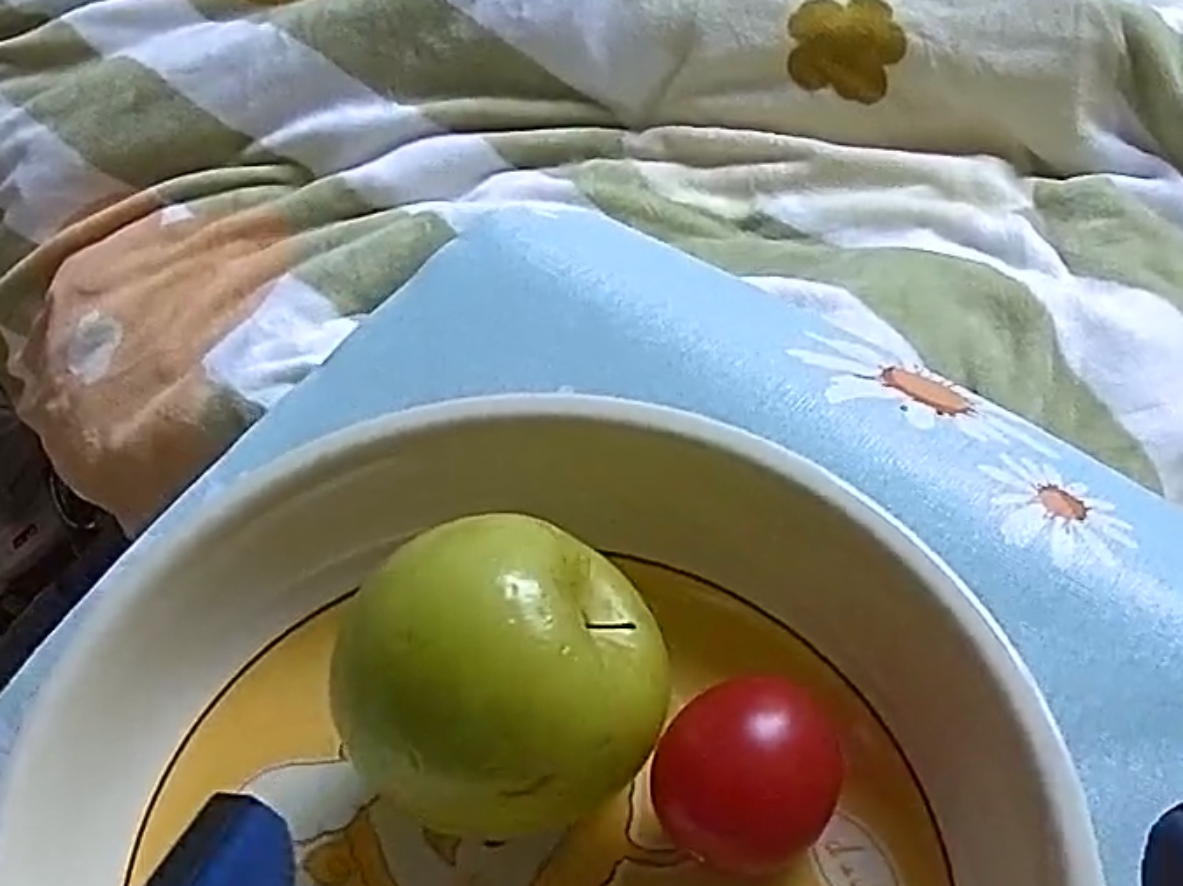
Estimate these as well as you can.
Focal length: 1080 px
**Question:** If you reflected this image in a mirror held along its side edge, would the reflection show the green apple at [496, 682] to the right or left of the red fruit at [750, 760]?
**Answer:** right

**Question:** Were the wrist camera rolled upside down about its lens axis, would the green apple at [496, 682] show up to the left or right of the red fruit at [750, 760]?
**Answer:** right

